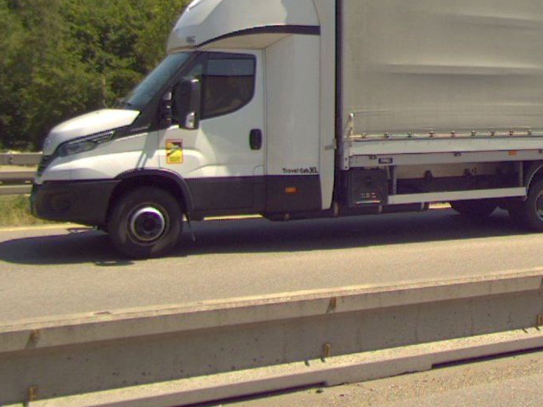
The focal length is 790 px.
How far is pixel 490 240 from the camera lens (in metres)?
9.02

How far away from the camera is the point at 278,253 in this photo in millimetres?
8475

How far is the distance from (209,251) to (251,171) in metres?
1.07

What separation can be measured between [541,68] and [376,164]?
8.37 feet

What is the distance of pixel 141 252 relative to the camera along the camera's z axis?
28.3 ft

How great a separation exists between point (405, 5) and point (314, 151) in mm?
1963

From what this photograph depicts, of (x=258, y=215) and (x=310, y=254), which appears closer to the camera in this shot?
(x=310, y=254)

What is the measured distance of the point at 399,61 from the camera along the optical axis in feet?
29.9

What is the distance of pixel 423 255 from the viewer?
8201 millimetres

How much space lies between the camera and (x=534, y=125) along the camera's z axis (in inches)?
383

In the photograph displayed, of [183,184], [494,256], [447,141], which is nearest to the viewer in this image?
[494,256]

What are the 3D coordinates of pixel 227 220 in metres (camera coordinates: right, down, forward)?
(-0.45, 0.17, 9.00)

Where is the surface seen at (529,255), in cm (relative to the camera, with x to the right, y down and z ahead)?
(266, 55, 803)

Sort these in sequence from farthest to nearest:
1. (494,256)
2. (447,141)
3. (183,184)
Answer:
(447,141) > (183,184) > (494,256)

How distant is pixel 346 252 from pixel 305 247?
47 cm

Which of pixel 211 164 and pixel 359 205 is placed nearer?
pixel 211 164

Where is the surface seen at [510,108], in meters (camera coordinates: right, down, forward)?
(2.96, -1.12, 9.59)

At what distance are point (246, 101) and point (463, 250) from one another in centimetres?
285

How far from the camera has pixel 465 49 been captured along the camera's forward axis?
9.31 meters

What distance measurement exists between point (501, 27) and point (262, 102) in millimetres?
3105

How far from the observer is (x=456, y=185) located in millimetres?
9631

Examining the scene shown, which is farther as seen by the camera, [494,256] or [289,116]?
[289,116]

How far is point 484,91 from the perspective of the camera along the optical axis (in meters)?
9.47
